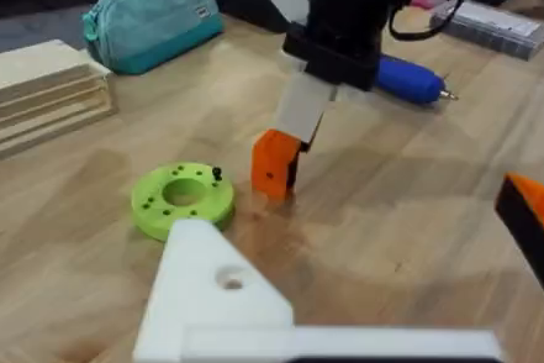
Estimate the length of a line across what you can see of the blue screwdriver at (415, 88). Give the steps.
Actual size ≈ 4.5 cm
Edge pixels: (411, 101), (422, 67)
Size in the image = sqrt((422 - 411)^2 + (101 - 67)^2) = 36 px
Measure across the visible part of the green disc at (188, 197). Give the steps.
Actual size ≈ 8.6 cm
Edge pixels: (132, 210), (232, 188)
Size in the image = sqrt((232 - 132)^2 + (210 - 188)^2) = 102 px
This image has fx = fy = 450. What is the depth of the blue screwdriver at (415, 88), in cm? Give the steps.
Distance = focal length * actual size / size in the image = 450 * 4.5 / 36 = 56.2 cm
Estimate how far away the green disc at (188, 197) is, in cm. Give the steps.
Distance = focal length * actual size / size in the image = 450 * 8.6 / 102 = 37.9 cm
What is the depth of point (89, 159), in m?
0.45
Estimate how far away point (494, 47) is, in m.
0.79
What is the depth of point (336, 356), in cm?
8.1
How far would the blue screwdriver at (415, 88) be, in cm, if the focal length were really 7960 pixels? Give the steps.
Distance = focal length * actual size / size in the image = 7960 * 4.5 / 36 = 995.0 cm
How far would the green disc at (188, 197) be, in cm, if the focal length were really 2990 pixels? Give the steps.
Distance = focal length * actual size / size in the image = 2990 * 8.6 / 102 = 252.1 cm
